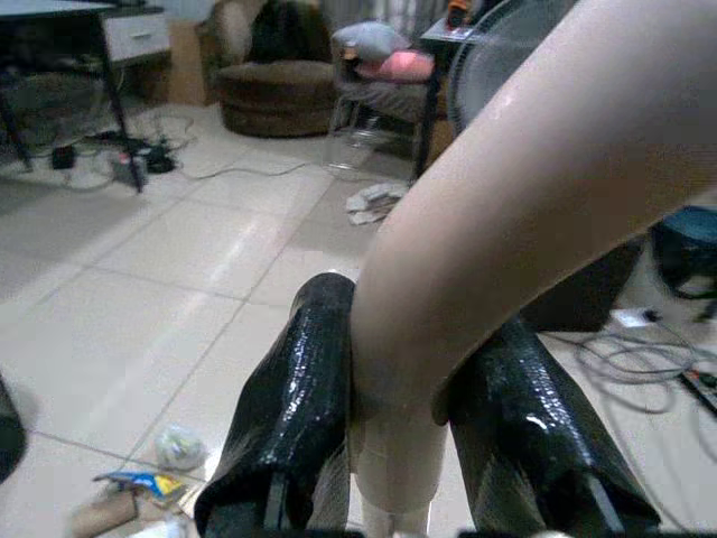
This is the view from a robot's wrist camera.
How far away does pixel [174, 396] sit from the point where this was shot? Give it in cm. 97.8 centimeters.
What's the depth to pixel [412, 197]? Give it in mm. I'd say 63 millimeters.
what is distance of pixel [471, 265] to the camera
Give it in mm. The depth is 60 millimeters.
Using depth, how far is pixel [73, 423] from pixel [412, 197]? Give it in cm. Somewhere around 108.0 centimeters.
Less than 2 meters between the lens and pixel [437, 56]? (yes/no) yes
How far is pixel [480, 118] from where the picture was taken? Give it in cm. Estimated at 6.3 centimeters.
